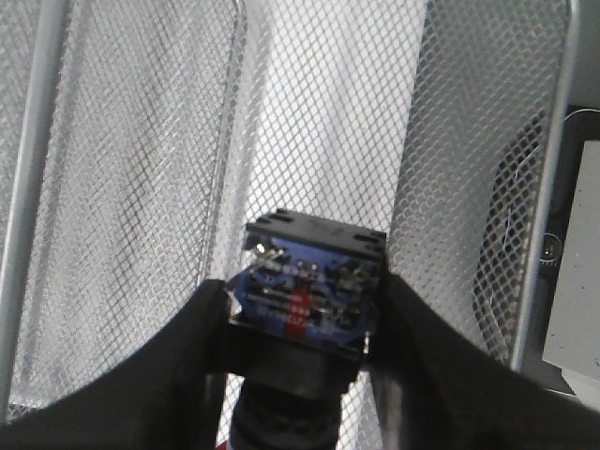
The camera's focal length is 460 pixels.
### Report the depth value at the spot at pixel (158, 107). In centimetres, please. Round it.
28 centimeters.

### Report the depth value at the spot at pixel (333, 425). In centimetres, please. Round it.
11 centimeters.

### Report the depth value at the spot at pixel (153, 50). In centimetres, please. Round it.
28 centimeters.

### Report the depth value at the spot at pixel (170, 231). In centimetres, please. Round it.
28 centimeters.

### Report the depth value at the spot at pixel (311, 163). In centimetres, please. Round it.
27 centimeters.

